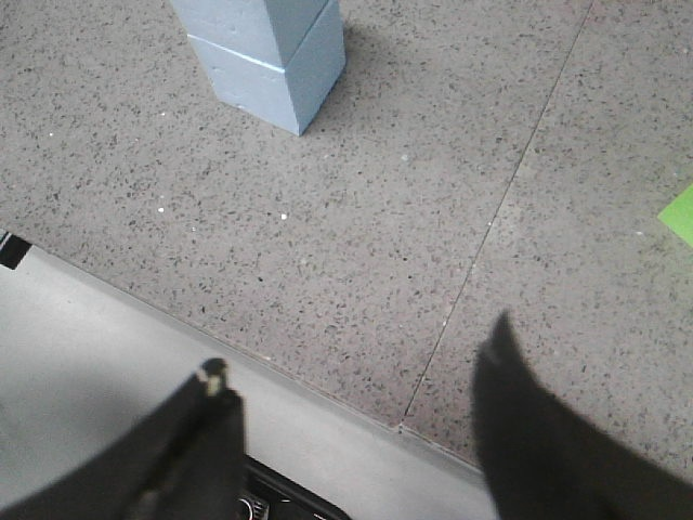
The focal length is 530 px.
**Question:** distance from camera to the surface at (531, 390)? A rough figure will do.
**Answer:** Maybe 93mm.

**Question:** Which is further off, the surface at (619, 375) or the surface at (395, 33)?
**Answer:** That's the surface at (395, 33).

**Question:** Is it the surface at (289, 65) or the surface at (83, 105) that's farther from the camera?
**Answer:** Farther: the surface at (83, 105)

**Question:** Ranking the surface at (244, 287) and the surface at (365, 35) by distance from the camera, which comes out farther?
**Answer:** I'd go with the surface at (365, 35).

